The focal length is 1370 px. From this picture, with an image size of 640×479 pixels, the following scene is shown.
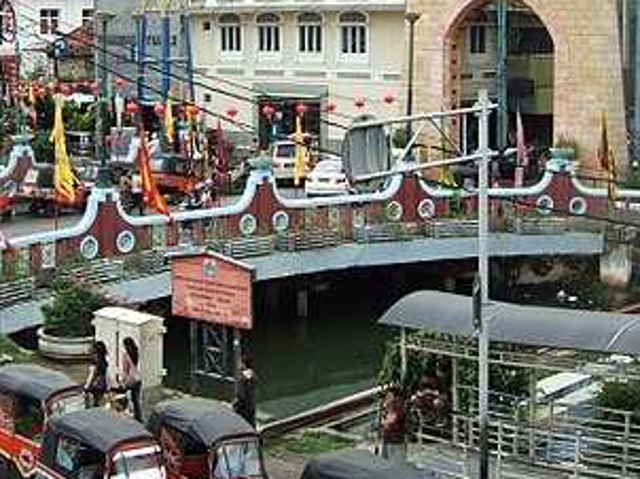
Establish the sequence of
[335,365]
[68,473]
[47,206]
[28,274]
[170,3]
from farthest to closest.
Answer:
[170,3] > [47,206] > [335,365] > [28,274] > [68,473]

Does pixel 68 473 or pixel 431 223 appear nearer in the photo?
pixel 68 473

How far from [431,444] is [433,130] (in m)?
32.5

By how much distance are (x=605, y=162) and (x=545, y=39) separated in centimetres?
1415

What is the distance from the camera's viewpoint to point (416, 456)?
18.9 m

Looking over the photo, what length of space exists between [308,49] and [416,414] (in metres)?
40.2

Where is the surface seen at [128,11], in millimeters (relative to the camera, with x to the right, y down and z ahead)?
(-9771, -11597, 69057)

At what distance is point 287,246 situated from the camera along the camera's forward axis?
32.2m

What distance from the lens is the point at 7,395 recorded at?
18166mm

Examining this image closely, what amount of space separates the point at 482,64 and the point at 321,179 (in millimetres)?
12458

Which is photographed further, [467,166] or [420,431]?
[467,166]

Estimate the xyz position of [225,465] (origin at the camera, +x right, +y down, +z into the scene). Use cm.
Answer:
(-111, 265, 1633)

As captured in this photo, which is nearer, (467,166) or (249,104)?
(467,166)

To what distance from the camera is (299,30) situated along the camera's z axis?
58.0m

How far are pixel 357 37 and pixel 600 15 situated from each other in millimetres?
12897

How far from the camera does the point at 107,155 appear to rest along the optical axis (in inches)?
1747

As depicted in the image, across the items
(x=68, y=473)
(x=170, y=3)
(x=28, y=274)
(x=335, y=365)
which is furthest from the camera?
(x=170, y=3)

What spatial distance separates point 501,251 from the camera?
35927 mm

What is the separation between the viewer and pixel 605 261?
37.4 metres

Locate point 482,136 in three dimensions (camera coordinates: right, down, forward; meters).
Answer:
(1.97, -1.25, 16.71)

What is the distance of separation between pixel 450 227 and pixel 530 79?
2126 cm

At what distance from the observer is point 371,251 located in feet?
111

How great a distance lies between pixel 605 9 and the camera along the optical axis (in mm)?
45437
